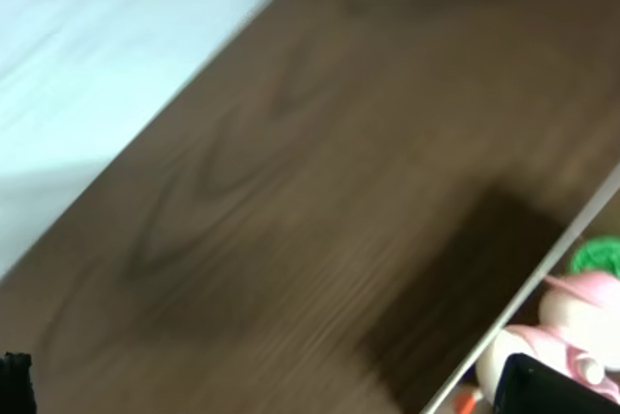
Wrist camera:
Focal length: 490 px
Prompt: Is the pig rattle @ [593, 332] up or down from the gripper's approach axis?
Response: Down.

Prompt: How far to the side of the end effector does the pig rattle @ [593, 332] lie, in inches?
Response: 7.0 inches right.

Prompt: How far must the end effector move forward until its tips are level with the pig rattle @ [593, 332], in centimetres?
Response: 12.8 centimetres.

